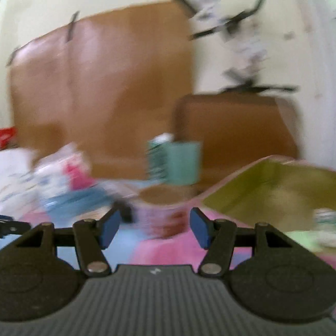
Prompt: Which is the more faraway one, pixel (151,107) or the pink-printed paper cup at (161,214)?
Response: It would be pixel (151,107).

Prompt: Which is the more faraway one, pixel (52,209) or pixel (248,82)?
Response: It would be pixel (248,82).

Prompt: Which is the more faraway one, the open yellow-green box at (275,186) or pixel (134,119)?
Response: It would be pixel (134,119).

